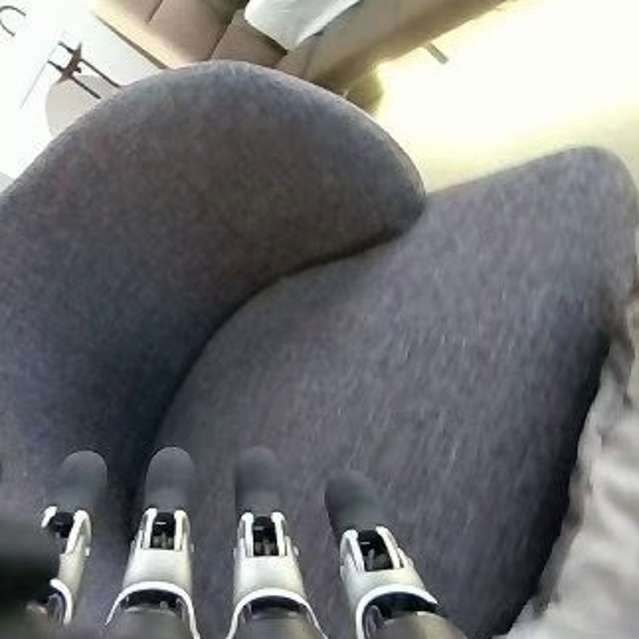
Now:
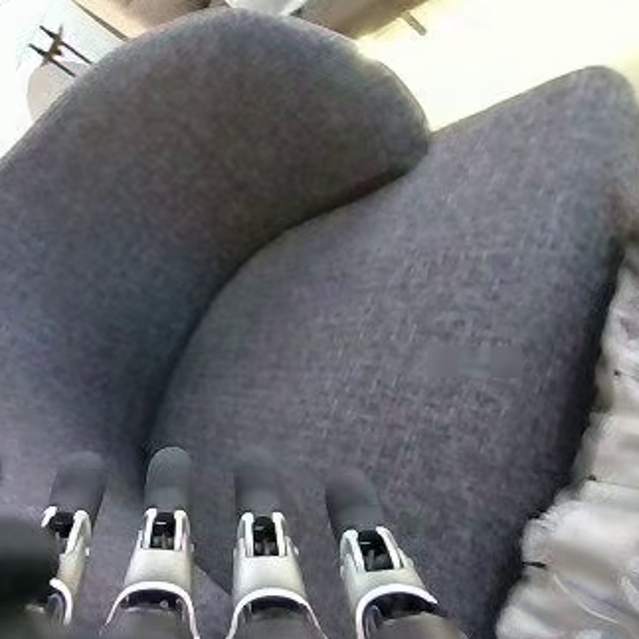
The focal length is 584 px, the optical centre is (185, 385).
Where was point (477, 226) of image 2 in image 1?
[460, 309]
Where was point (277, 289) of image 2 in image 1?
[267, 343]
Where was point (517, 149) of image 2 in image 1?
[504, 229]
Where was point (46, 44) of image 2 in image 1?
[65, 60]
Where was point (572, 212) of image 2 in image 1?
[555, 306]
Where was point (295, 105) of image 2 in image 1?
[290, 163]
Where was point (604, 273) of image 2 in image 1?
[586, 371]
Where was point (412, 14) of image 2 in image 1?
[433, 43]
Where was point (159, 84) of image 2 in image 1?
[156, 132]
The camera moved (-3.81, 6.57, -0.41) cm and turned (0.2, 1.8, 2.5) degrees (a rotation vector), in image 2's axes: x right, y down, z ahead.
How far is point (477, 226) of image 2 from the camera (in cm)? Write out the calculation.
In image 1: (460, 309)
Lens distortion: small
Corrected for the turn = (460, 309) rotated by (-0.2, -1.8, -2.5) degrees = (434, 301)
Disparity in y = 301 - 226 = 75 px
Pixels from centre = 301 - 385 = -84 px
Depth = (focal length * move down - pixels from centre * move ahead) / disparity = (584 * 6.57 - (-84) * (-0.41)) / 75 = (3836.88 - 34.44) / 75 = 3802.44 / 75 = 50.7 cm
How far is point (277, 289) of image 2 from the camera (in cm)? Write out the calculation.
In image 1: (267, 343)
Lens distortion: small
Corrected for the turn = (267, 343) rotated by (-0.2, -1.8, -2.5) degrees = (247, 342)
Disparity in y = 342 - 289 = 53 px
Pixels from centre = 342 - 385 = -43 px
Depth = (focal length * move down - pixels from centre * move ahead) / disparity = (584 * 6.57 - (-43) * (-0.41)) / 53 = (3836.88 - 17.63) / 53 = 3819.25 / 53 = 72.1 cm
